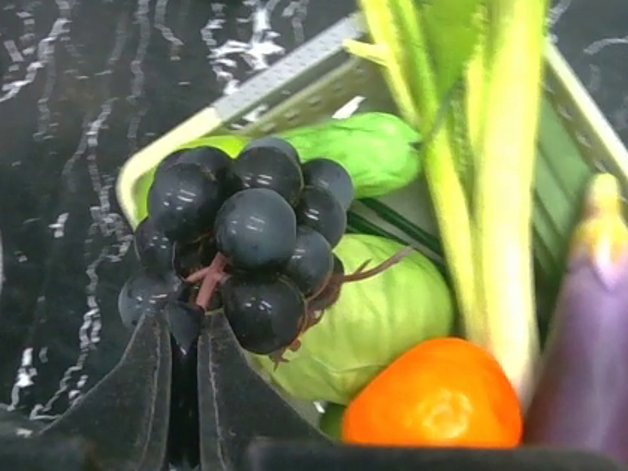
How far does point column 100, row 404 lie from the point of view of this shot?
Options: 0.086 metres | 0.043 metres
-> 0.086 metres
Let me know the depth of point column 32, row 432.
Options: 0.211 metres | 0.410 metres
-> 0.410 metres
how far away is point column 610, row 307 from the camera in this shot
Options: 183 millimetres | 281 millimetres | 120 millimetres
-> 281 millimetres
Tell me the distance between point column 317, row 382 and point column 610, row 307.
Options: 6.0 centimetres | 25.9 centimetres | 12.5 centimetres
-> 12.5 centimetres
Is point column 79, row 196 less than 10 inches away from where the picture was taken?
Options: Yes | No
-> No
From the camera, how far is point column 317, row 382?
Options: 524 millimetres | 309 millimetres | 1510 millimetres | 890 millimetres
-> 309 millimetres
